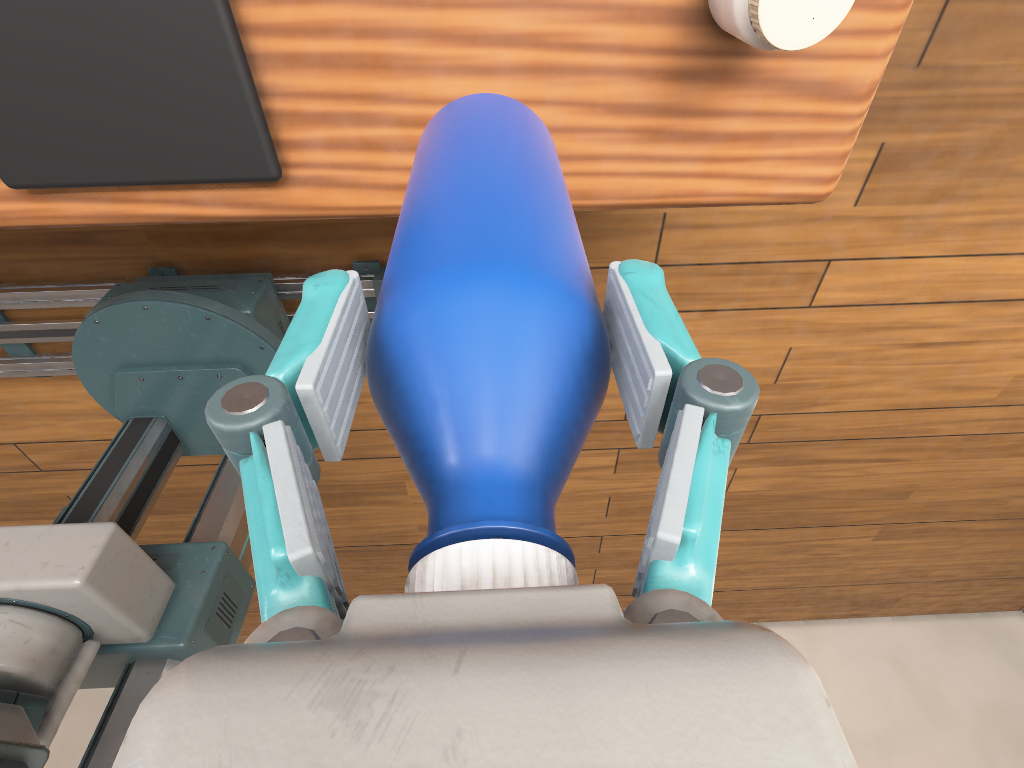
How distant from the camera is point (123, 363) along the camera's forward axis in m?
1.03

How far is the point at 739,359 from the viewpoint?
140.7 centimetres

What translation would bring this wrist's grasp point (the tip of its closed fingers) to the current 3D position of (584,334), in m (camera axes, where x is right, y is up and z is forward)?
(0.023, -0.003, -0.014)

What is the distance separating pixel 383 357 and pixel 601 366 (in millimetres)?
52

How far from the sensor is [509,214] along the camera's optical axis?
139mm

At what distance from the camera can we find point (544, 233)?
13.8 cm

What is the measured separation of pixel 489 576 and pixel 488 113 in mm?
178

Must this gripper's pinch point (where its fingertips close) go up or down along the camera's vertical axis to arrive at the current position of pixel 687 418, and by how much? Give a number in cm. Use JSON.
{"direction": "down", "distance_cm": 2.1}

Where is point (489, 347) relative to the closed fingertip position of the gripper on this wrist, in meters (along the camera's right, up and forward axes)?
(0.002, -0.007, -0.025)

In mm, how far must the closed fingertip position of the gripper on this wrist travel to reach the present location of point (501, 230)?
24

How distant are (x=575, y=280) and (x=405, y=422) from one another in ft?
0.18

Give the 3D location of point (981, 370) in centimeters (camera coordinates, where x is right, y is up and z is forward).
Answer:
(132.1, 3.8, 147.0)

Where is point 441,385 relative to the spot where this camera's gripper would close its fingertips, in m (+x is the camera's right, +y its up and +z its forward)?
(-0.008, -0.015, -0.026)

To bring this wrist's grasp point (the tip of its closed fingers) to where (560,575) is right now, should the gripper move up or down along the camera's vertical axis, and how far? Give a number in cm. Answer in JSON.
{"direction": "down", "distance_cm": 4.7}

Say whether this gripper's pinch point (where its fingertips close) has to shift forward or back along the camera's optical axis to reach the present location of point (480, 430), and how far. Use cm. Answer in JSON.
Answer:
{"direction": "back", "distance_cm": 3.1}

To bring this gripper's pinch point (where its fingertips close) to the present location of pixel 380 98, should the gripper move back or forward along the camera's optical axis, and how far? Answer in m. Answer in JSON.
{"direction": "forward", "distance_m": 0.402}

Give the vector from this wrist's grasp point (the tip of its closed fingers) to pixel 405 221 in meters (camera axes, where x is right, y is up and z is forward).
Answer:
(-0.026, 0.034, 0.023)

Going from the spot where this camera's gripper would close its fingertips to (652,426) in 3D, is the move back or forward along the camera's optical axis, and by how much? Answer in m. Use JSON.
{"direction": "back", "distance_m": 0.021}

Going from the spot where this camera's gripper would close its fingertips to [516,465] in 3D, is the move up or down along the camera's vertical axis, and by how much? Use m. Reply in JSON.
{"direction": "down", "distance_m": 0.031}

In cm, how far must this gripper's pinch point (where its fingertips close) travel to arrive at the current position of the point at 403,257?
2.9
